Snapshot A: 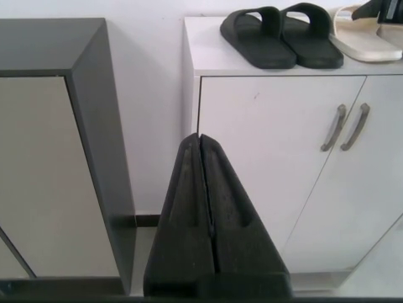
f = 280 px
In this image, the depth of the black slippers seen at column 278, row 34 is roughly 41.3 centimetres.
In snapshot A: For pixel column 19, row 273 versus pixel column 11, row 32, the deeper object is pixel column 19, row 273.
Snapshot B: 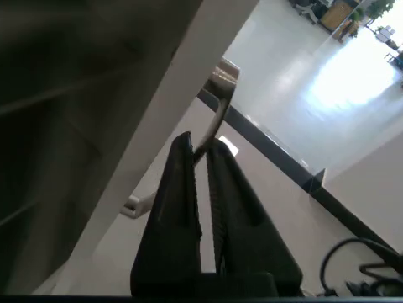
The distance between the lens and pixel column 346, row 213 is 147.5 centimetres.
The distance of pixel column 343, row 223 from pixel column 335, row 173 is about 27.7 centimetres.
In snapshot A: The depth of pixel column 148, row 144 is 72.3 centimetres.
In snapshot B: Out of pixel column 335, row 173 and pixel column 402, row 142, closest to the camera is pixel column 402, row 142.
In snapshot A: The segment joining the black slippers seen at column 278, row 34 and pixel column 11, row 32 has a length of 42.6 centimetres.
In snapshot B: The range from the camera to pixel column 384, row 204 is 135.5 centimetres.
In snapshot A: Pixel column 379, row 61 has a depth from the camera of 38.8 centimetres.
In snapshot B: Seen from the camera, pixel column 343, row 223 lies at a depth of 152.9 centimetres.
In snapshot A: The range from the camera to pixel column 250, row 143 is 42.8 centimetres.
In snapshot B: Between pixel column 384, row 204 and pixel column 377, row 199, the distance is 3.3 centimetres.
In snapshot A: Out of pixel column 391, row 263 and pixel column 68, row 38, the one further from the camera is pixel column 391, row 263.
